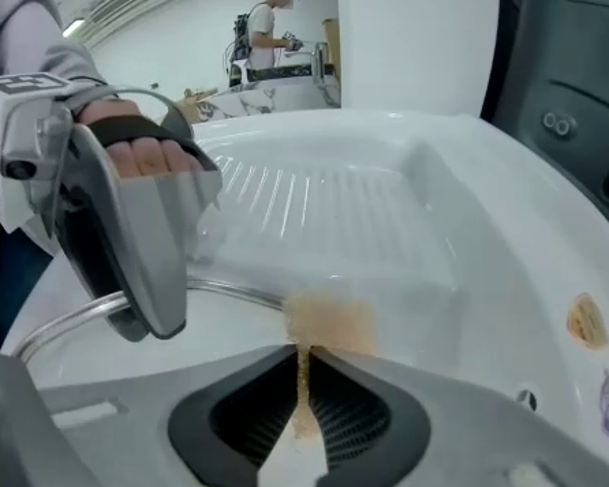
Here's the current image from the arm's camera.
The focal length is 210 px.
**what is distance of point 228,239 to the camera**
roughly 18 centimetres

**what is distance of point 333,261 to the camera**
roughly 17 centimetres

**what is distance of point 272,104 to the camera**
roughly 55 centimetres

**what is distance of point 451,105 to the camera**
roughly 26 centimetres

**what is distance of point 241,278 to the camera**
roughly 17 centimetres

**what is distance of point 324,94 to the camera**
roughly 53 centimetres

